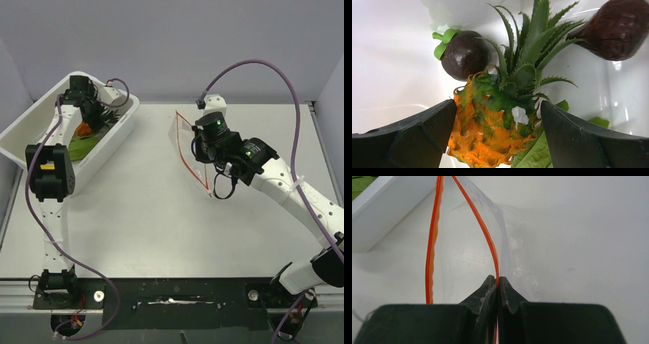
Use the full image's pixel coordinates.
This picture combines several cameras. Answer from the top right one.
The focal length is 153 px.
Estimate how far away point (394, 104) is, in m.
0.19
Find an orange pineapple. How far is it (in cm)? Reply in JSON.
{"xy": [492, 136], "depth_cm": 11.8}
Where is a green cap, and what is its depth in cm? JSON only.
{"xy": [448, 36], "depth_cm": 17.0}
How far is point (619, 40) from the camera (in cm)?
10.9
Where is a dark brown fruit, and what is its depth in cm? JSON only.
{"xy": [620, 28], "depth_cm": 10.8}
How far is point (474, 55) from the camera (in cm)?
16.6
